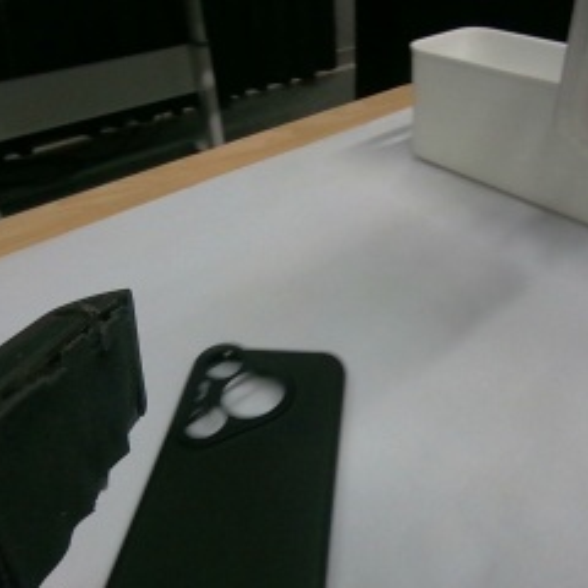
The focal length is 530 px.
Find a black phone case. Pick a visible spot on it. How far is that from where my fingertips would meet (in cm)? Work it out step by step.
Where the fingertips would meet: pixel (397, 329), depth ≈ 11.4 cm
Black phone case: pixel (238, 488), depth ≈ 21.3 cm
Ahead = object depth − fingertip depth = 21.3 − 11.4 = 9.9 cm
Right of the fingertips ≈ -5.5 cm
Down from the fingertips ≈ 7.0 cm
Total distance = √(ahead² + right² + down²) = √(9.9² + (-5.5)² + 7.0²) = 13.3 cm
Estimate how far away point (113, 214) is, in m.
0.445
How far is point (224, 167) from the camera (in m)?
0.513
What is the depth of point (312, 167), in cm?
46.8
